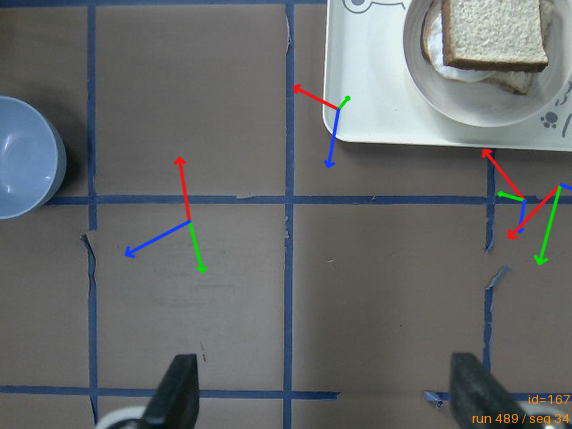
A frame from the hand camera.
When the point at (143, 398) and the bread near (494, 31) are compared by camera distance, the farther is the point at (143, 398).
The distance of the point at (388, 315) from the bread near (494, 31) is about three hundred thirty millimetres.
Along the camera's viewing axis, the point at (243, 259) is five hundred nine millimetres out.
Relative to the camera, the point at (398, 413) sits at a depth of five hundred eight millimetres.
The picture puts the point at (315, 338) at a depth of five hundred nine millimetres.
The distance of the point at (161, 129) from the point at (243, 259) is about one hundred eighty-nine millimetres.
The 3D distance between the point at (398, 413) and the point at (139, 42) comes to five hundred fifty-four millimetres.
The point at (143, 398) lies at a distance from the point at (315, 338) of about two hundred twenty-eight millimetres.
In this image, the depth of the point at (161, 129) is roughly five hundred seven millimetres.
